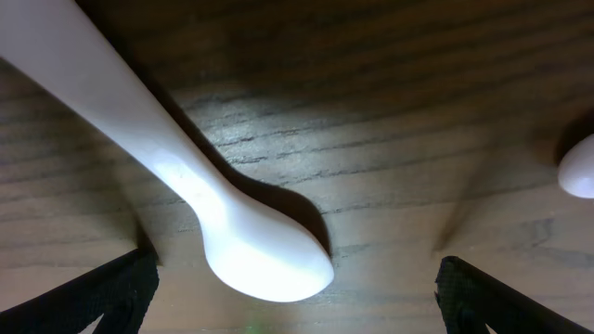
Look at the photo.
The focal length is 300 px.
Q: In which direction and by how much should the end effector translate sideways to align with the white spoon located at (266, 256)? Measure in centimeters. Positive means right.
A: -0.8
Q: For the white spoon located at (266, 256), give the up-or-down offset from the gripper's boresight in the wrist image. Measure in centimeters. Positive means down.
A: -1.1
